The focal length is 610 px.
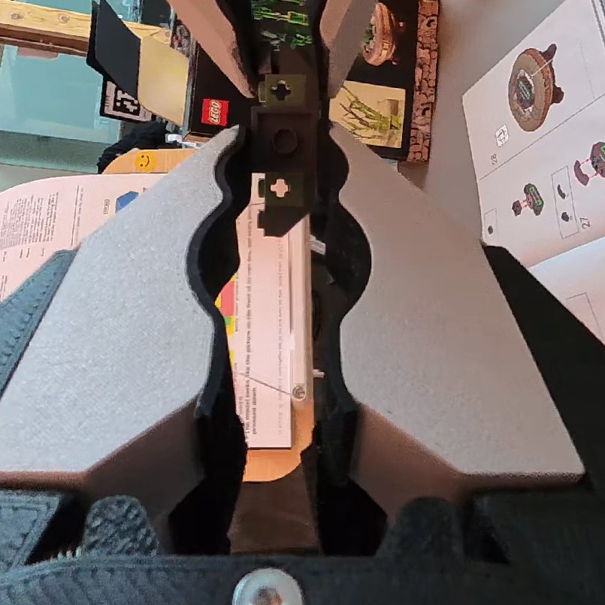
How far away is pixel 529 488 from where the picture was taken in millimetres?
69

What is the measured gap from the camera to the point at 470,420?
74 millimetres

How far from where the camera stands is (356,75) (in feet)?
1.98

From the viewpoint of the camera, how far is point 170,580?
0.06m

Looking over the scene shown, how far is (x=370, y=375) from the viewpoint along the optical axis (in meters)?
0.08

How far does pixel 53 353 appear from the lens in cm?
8.0
